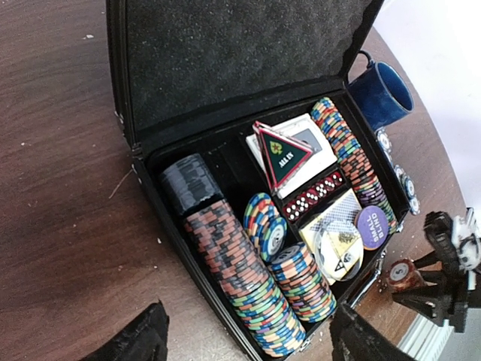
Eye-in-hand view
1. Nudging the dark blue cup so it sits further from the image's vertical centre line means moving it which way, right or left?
Right.
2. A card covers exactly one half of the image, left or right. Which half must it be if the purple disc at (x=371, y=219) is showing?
Left.
